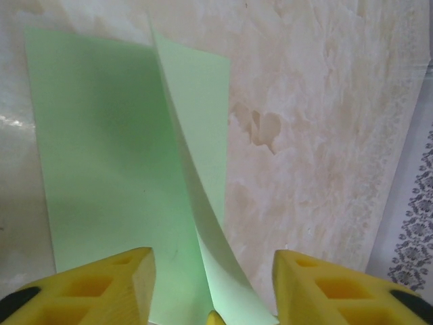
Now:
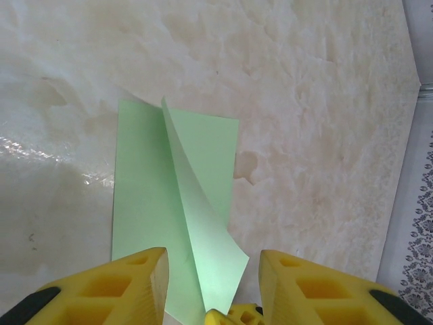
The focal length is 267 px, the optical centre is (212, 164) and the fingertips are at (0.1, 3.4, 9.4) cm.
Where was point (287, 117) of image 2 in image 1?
[314, 77]
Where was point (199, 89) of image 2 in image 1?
[224, 24]
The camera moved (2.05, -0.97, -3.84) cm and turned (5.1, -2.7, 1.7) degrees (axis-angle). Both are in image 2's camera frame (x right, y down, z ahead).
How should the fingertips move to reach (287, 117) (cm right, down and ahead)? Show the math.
In image 1: (314, 77)
Lens distortion: small
With the camera's turn undone = (314, 77) rotated by (-5.1, 2.7, -1.7) degrees = (324, 98)
Shift in x = 324 - 287 = 37 px
Pixels from centre = 324 - 212 = 112 px
Depth = (focal length * move right - pixels from centre * move ahead) / shift = (267 * 2.05 - 112 * (-3.84)) / 37 = (547.35 - (-430.08)) / 37 = 977.43 / 37 = 26.4 cm
Right of the camera = (x - centre x) * depth / focal length = (287 - 212) * 26.4 / 267 = 7.4 cm
Down from the camera = (y - centre y) * depth / focal length = (117 - 164) * 26.4 / 267 = -4.6 cm
Offset = (right, down, depth) - fingertips = (7.4, -4.6, 26.4) - (0.1, 3.4, 9.4) = (7.3, -8.0, 17.0) cm
Between the fingers? no
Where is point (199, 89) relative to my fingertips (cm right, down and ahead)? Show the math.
In image 1: (224, 24)
Lens distortion: small
With the camera's turn undone = (224, 24) rotated by (-5.1, 2.7, -1.7) degrees = (232, 52)
Shift in y = 52 - 89 = -37 px
Pixels from centre = 52 - 164 = -112 px
Depth = (focal length * move down - pixels from centre * move ahead) / shift = (267 * (-0.97) - (-112) * (-3.84)) / (-37) = (-258.99 - 430.08) / (-37) = -689.07 / (-37) = 18.6 cm
Right of the camera = (x - centre x) * depth / focal length = (199 - 212) * 18.6 / 267 = -0.9 cm
Down from the camera = (y - centre y) * depth / focal length = (89 - 164) * 18.6 / 267 = -5.2 cm
Offset = (right, down, depth) - fingertips = (-0.9, -5.2, 18.6) - (0.1, 3.4, 9.4) = (-1.0, -8.6, 9.2) cm
Between the fingers? no
